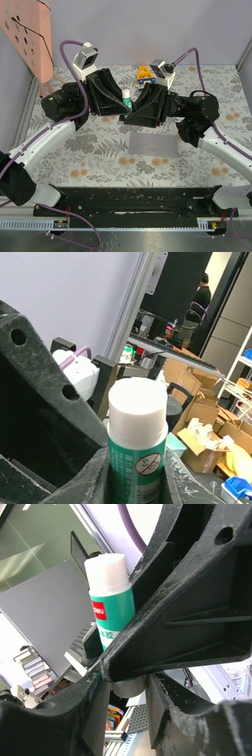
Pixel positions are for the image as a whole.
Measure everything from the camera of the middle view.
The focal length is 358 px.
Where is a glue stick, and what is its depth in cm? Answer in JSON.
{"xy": [137, 458], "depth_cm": 11.3}
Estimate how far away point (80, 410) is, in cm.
16.3
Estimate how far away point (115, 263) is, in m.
0.772
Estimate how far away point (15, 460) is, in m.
0.164
